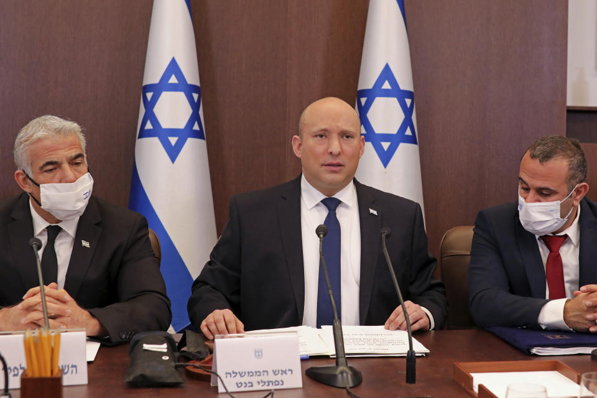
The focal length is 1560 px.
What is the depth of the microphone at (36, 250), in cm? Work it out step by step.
Opposite edges: (35, 237), (44, 327)
Real span across the view ≈ 17.9 cm
Span in pixels = √((44 − 35)² + (327 − 237)²) = 90 px
Distance from the camera = focal length × real span / span in pixels = 1560 × 17.9 / 90 = 310.3 cm
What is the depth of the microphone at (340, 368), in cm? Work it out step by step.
Opposite edges: (317, 227), (354, 386)
Real span across the view ≈ 31.7 cm
Span in pixels = √((354 − 317)² + (386 − 227)²) = 163 px
Distance from the camera = focal length × real span / span in pixels = 1560 × 31.7 / 163 = 303.4 cm
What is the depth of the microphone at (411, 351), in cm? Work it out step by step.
Opposite edges: (386, 230), (414, 384)
Real span across the view ≈ 30.4 cm
Span in pixels = √((414 − 386)² + (384 − 230)²) = 157 px
Distance from the camera = focal length × real span / span in pixels = 1560 × 30.4 / 157 = 302.1 cm
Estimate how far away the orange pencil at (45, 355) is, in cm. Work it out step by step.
Opposite edges: (45, 329), (47, 376)
Real span across the view ≈ 8.6 cm
Span in pixels = √((47 − 45)² + (376 − 329)²) = 47 px
Distance from the camera = focal length × real span / span in pixels = 1560 × 8.6 / 47 = 285.4 cm
